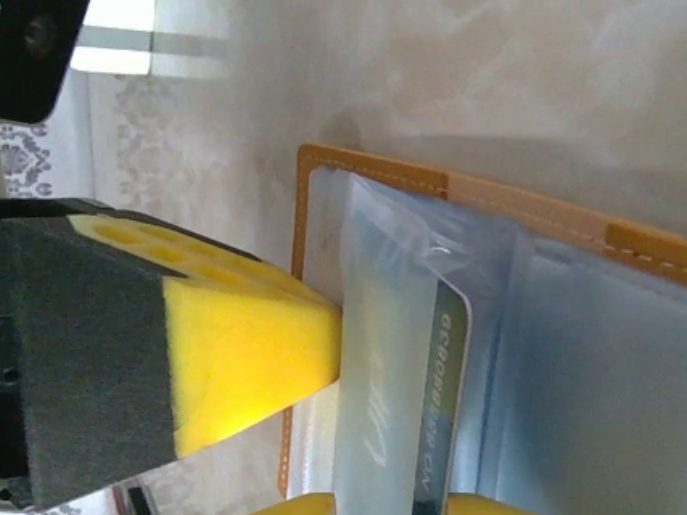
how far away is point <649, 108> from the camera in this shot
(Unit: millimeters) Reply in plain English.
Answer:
Point <649, 108> is at a depth of 81 mm.
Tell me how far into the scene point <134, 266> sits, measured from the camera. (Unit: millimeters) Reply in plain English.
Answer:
The distance from the camera to point <134, 266> comes out to 117 mm.
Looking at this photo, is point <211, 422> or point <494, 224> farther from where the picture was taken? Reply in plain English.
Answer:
In this photo, of point <211, 422> and point <494, 224>, the more distant one is point <211, 422>.
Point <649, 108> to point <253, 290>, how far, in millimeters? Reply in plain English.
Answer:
distance from point <649, 108> to point <253, 290> is roughly 80 mm
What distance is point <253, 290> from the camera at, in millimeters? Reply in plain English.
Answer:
The estimated depth of point <253, 290> from the camera is 129 mm.
